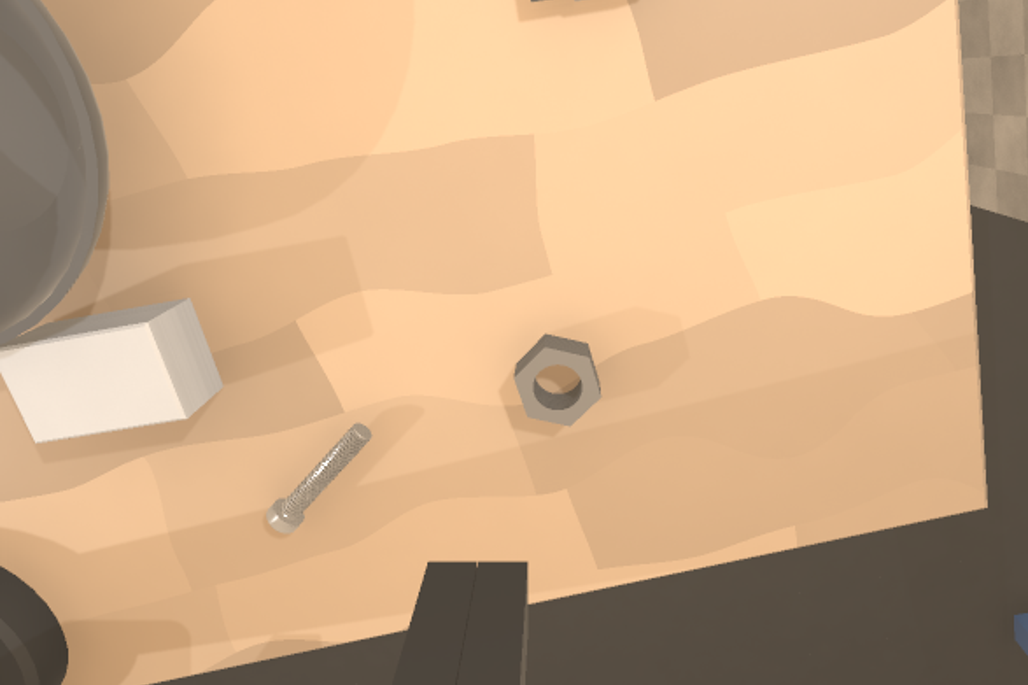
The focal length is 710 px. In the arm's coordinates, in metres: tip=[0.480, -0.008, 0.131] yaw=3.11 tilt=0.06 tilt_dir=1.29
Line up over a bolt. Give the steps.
Bolt: pixel (317, 480)
Going straight down, the gripper lands at: (530, 297)
Offset right in the image ≈ -0.075 m
Offset up in the image ≈ -0.065 m
Image right, in the arm's axes = (cos(yaw), sin(yaw)) = (cos(3.11), sin(3.11)) = (-1.000, 0.032)
Image up, in the arm's axes = (-sin(yaw), cos(yaw)) = (-0.032, -1.000)
Move = offset right × image right + offset up × image up = -0.075 × (-1.000, 0.032) + (-0.065) × (-0.032, -1.000) = (0.077, 0.063) m
Goal = tip + move = (0.480, -0.008) + (0.077, 0.063) = (0.557, 0.055) m
Length of the move = √(0.077² + 0.063²) = 0.099 m
Lined up already (within 0.02 m)? 0.099 ≥ 0.02, so no
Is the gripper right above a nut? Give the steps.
Nut: pixel (554, 402)
Going straight down, the gripper lands at: (530, 297)
Offset right in the image ≈ 0.008 m
Offset up in the image ≈ -0.035 m
Image right, in the arm's axes = (cos(yaw), sin(yaw)) = (cos(3.11), sin(3.11)) = (-1.000, 0.032)
Image up, in the arm's axes = (-sin(yaw), cos(yaw)) = (-0.032, -1.000)
Move = offset right × image right + offset up × image up = 0.008 × (-1.000, 0.032) + (-0.035) × (-0.032, -1.000) = (-0.007, 0.035) m
Goal = tip + move = (0.480, -0.008) + (-0.007, 0.035) = (0.473, 0.027) m
Length of the move = √((-0.007)² + 0.035²) = 0.036 m
Lined up (within 0.02 m)? 0.036 ≥ 0.02, so no
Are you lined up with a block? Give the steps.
Block: pixel (111, 370)
Going straight down, the gripper lands at: (530, 297)
Offset right in the image ≈ -0.127 m
Offset up in the image ≈ -0.017 m
Image right, in the arm's axes = (cos(yaw), sin(yaw)) = (cos(3.11), sin(3.11)) = (-1.000, 0.032)
Image up, in the arm's axes = (-sin(yaw), cos(yaw)) = (-0.032, -1.000)
Move = offset right × image right + offset up × image up = -0.127 × (-1.000, 0.032) + (-0.017) × (-0.032, -1.000) = (0.128, 0.013) m
Goal = tip + move = (0.480, -0.008) + (0.128, 0.013) = (0.608, 0.005) m
Length of the move = √(0.128² + 0.013²) = 0.129 m
Lined up (within 0.02 m)? 0.129 ≥ 0.02, so no
